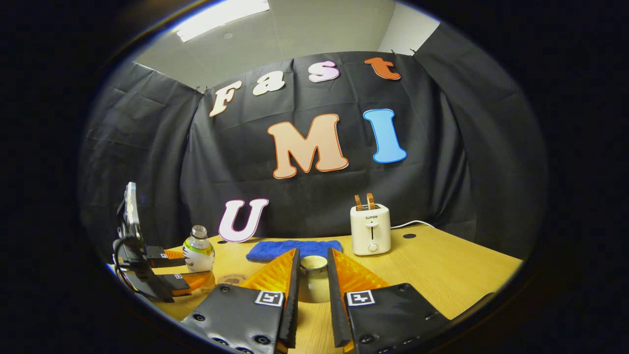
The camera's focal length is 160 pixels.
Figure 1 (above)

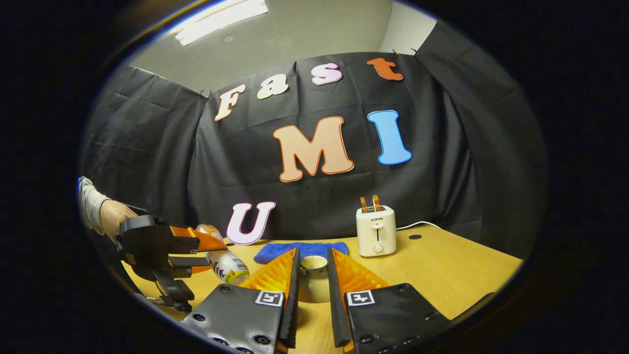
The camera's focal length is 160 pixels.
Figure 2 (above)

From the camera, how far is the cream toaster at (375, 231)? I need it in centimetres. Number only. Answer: 41.9
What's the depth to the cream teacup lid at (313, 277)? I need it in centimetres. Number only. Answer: 10.9
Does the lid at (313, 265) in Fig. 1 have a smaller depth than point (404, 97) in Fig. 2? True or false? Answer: True
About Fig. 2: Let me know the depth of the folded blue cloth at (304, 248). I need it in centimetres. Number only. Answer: 52.0
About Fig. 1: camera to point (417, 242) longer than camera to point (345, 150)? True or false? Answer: False
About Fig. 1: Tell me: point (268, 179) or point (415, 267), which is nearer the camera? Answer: point (415, 267)
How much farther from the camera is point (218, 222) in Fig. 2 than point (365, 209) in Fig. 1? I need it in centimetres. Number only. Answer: 28.5
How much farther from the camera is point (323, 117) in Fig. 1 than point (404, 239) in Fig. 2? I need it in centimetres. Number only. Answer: 24.5
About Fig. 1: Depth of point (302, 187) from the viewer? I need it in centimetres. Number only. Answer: 74.3
